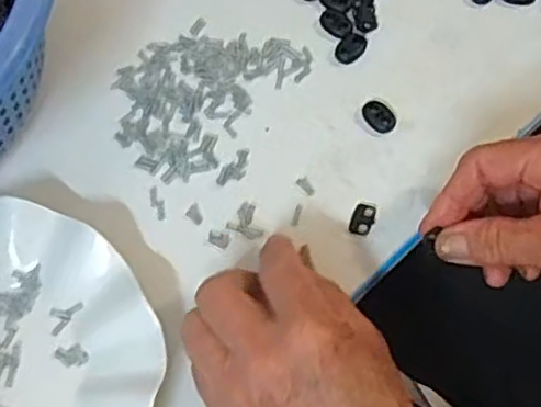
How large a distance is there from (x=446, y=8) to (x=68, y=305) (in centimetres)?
28.9

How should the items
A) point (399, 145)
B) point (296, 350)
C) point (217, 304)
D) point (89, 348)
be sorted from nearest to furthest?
point (296, 350) < point (217, 304) < point (89, 348) < point (399, 145)

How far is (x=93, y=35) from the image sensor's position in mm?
459

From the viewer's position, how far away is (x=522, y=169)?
0.339 metres

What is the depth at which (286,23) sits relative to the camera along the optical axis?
0.458m

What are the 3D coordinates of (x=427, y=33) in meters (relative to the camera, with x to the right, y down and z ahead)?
(0.097, -0.105, 0.455)

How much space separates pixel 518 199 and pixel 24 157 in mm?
273

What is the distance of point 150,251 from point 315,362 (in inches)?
5.21

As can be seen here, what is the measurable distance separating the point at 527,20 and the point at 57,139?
29.5cm

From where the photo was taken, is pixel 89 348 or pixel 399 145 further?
pixel 399 145

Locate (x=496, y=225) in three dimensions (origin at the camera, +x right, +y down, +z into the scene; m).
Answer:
(0.108, 0.010, 0.352)

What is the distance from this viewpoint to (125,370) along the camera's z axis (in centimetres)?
36.2

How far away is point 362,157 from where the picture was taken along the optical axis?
423mm

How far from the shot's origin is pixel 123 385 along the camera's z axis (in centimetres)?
36.0

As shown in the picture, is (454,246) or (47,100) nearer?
(454,246)

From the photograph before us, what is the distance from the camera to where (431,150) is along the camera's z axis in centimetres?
42.3

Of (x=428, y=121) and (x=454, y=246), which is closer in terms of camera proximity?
(x=454, y=246)

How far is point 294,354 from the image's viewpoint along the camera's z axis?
0.310m

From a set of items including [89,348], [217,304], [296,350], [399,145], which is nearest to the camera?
[296,350]

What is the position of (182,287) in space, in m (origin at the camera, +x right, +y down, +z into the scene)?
(-0.047, 0.045, 0.394)

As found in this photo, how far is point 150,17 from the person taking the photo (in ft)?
1.513

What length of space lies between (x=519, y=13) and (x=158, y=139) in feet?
0.776

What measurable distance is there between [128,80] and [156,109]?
1.06 inches
